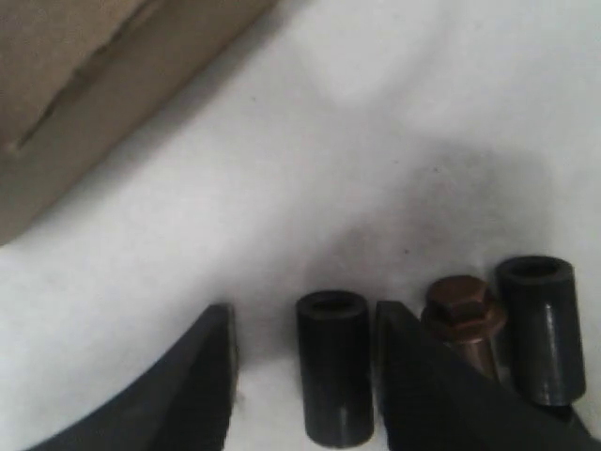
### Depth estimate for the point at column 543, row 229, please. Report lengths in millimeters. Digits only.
133

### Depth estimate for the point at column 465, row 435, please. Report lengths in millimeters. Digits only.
64

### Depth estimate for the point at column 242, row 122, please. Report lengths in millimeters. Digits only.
120

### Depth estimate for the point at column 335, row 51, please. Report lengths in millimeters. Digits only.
120

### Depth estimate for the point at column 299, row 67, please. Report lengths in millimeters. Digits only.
120

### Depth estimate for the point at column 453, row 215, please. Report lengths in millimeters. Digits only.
131

